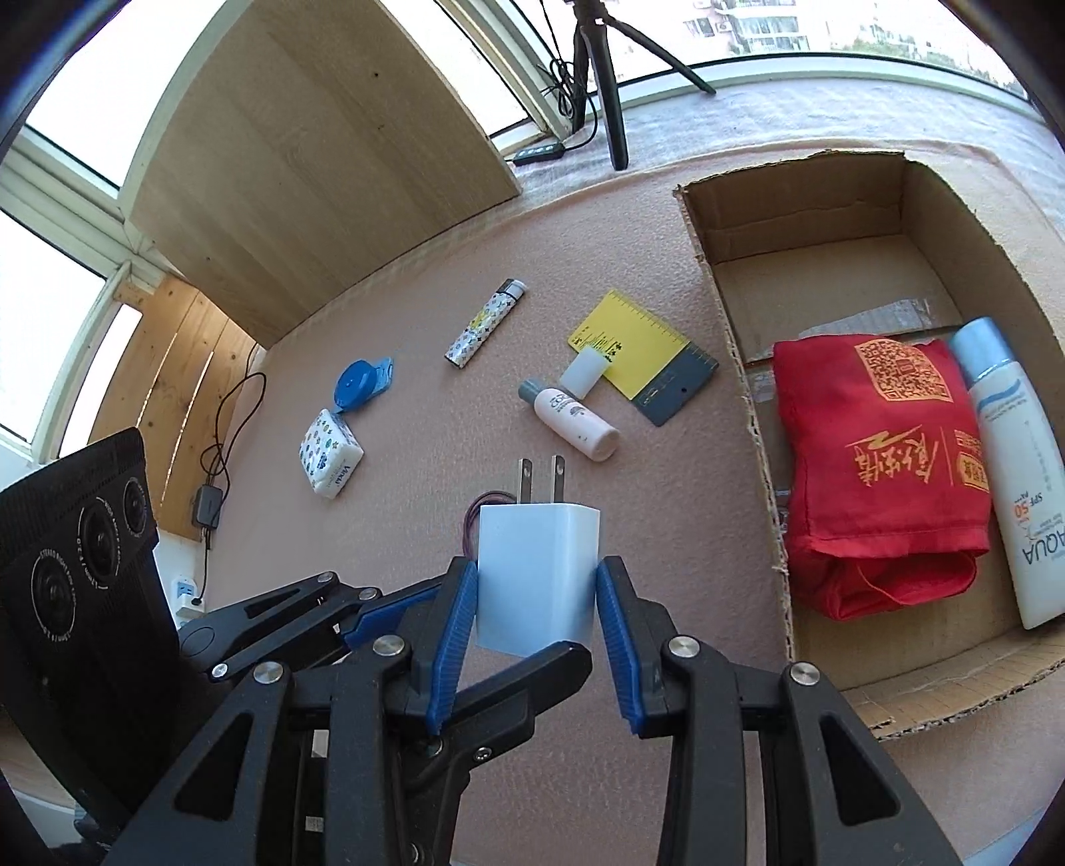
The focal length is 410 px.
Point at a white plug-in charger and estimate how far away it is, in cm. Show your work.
Position in the image: (538, 551)
Opposite edges: (478, 554), (598, 557)
Apparent size = √((598 - 478)² + (557 - 554)²) = 120 px
Real size ≈ 3.6 cm
Distance from the camera = focal length × real size / apparent size = 410 × 3.6 / 120 = 12.3 cm
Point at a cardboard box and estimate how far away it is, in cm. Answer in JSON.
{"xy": [819, 248], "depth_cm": 18.3}
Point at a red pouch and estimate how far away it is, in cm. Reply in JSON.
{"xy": [852, 554], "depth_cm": 10.4}
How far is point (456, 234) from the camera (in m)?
0.40
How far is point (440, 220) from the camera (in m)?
0.40
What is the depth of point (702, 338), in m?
0.21
